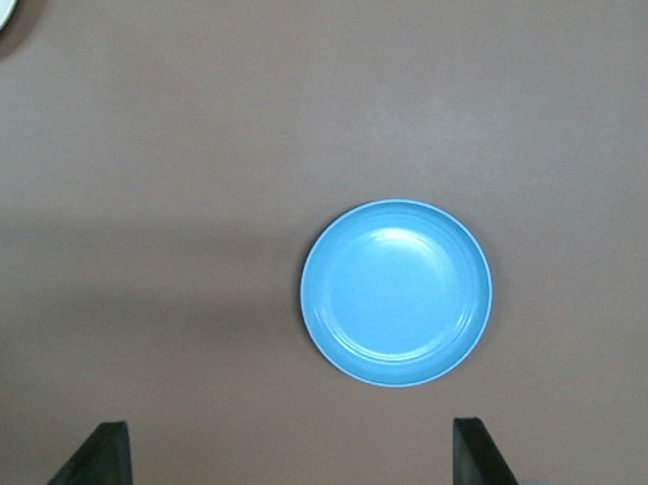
- Ignore everything else; how wide is the blue plate near (398, 289) (cm)?
- 20 centimetres
- How far away does the blue plate near (398, 289) sit from the point where this was shot (cm)?
- 58 centimetres
